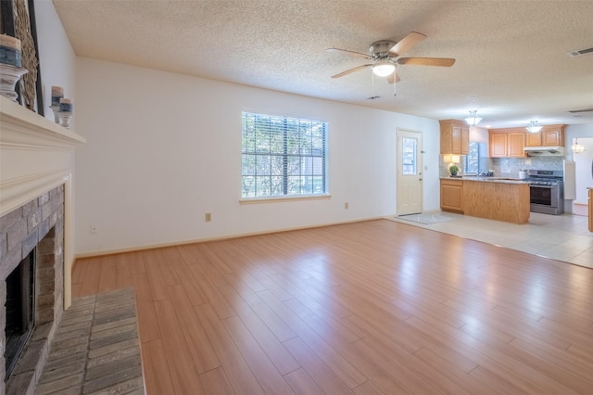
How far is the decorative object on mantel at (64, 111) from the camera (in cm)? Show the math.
Edge pixels: (66, 98), (64, 127)
Real size ~ 18.8 cm
Size in pixels = sqrt((66 - 64)**2 + (127 - 98)**2) = 29 px
Focal length ~ 280 px
Distance = focal length * real size / size in pixels = 280 * 18.8 / 29 = 181.5 cm
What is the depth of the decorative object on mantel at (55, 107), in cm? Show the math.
Edge pixels: (58, 86), (55, 122)
Real size ~ 23.3 cm
Size in pixels = sqrt((58 - 55)**2 + (122 - 86)**2) = 36 px
Distance = focal length * real size / size in pixels = 280 * 23.3 / 36 = 181.2 cm
